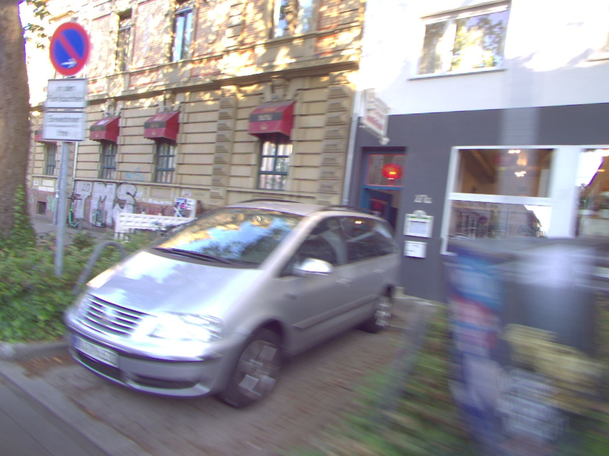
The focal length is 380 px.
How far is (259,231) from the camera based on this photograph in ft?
12.2

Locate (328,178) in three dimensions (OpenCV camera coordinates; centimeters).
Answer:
(59, -115, 910)

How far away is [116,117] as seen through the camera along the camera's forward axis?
14.7 meters

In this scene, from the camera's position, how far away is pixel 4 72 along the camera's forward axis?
5.16 metres

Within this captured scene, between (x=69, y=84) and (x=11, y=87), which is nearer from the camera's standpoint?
(x=69, y=84)

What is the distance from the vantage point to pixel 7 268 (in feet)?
15.0

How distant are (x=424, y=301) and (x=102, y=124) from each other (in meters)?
13.1

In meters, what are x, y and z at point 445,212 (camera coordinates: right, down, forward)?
(2.93, -0.32, 7.65)

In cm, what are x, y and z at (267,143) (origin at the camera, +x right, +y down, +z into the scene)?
(-102, -226, 1062)

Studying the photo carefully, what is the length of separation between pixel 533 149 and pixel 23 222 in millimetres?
6215

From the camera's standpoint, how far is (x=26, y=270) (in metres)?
4.46

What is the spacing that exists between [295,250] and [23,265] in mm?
3279

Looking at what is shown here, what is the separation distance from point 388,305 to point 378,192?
4.34 meters

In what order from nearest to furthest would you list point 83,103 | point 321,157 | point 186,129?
1. point 83,103
2. point 321,157
3. point 186,129

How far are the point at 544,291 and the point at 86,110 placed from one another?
4523 millimetres

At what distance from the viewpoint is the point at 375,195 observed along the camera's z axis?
9.30 meters

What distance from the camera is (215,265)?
3.14m

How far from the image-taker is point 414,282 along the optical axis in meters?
7.93

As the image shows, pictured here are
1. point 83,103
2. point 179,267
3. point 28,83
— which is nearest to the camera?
point 179,267

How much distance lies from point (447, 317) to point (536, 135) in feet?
18.0

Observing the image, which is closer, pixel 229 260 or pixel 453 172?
pixel 229 260

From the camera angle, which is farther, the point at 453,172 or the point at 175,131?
the point at 175,131

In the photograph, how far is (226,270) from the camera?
3.05m
